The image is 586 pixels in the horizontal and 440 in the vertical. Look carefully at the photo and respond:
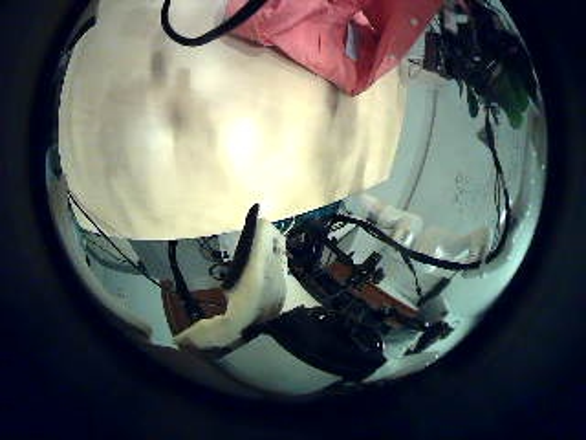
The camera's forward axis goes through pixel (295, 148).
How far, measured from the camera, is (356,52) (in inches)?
11.07

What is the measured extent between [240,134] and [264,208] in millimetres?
158

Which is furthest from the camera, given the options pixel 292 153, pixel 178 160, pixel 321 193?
pixel 321 193

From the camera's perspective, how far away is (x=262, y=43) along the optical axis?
0.16 meters

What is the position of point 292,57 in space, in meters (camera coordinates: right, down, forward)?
(-0.005, -0.145, 0.197)

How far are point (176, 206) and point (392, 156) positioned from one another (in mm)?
906

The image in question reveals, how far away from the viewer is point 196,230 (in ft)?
0.63

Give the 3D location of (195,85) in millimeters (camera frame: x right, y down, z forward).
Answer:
(-132, -84, 147)

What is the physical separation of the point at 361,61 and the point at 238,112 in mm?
312

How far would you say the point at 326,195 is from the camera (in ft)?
1.26

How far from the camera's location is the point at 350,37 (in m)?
0.26

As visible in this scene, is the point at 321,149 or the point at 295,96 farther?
the point at 321,149

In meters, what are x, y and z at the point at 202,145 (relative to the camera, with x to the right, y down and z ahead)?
(-0.132, -0.004, 0.175)

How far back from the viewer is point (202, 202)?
19.2 centimetres

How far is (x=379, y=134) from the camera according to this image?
493 mm

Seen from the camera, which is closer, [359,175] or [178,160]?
[178,160]

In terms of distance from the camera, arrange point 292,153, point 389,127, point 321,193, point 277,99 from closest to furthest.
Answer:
1. point 277,99
2. point 292,153
3. point 321,193
4. point 389,127

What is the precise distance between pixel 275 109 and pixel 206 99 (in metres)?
0.11

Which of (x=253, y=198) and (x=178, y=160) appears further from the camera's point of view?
(x=253, y=198)

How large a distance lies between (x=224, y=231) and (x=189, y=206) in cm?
9.1

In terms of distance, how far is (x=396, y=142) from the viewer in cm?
66.3

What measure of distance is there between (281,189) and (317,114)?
0.569 ft

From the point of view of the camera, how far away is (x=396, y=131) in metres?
0.62
